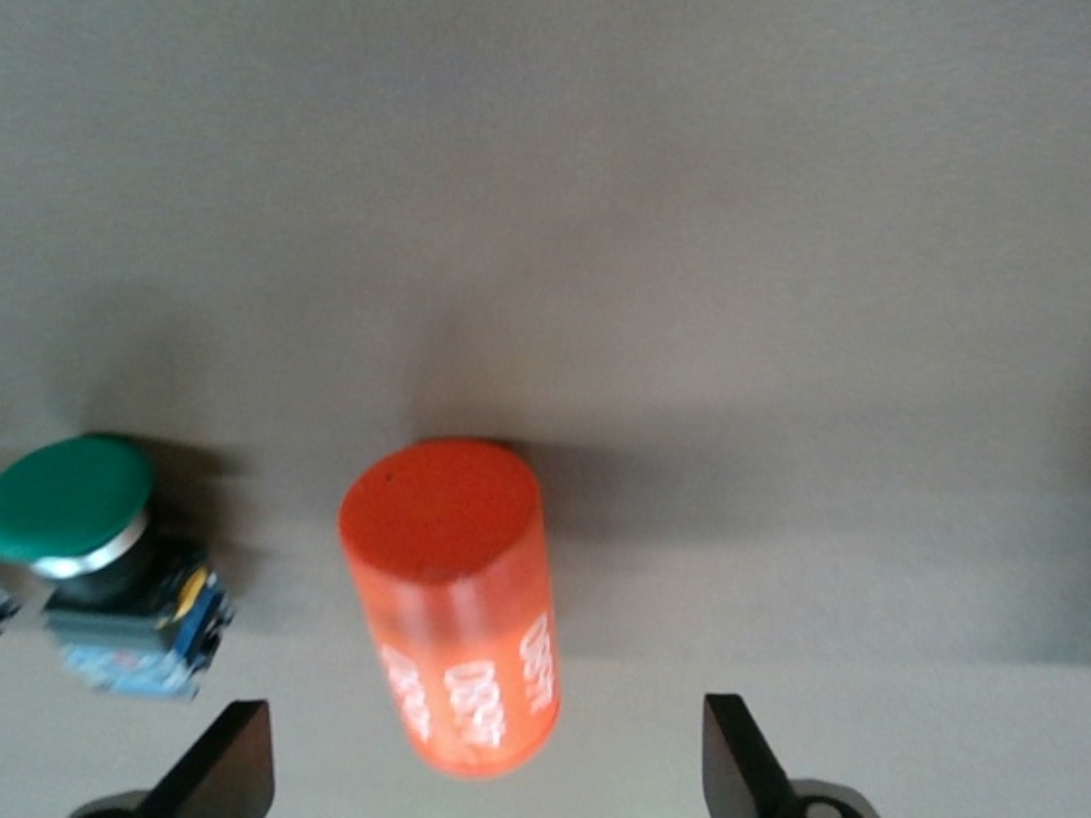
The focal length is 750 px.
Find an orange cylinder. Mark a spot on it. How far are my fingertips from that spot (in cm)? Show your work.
Where the fingertips would meet: pixel (490, 715), depth ≈ 16.4 cm
Orange cylinder: pixel (443, 521), depth ≈ 16.4 cm
Ahead = object depth - fingertip depth = 16.4 - 16.4 = 0.0 cm
Right of the fingertips ≈ -1.0 cm
Down from the fingertips ≈ -4.3 cm
Distance = sqrt(ahead^2 + right^2 + down^2) = sqrt(0.0^2 + (-1.0)^2 + (-4.3)^2) = 4.4 cm
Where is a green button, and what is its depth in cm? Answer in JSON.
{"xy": [60, 501], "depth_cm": 18.0}
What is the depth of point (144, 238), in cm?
15.7
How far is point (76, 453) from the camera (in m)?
0.19
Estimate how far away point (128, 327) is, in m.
0.17
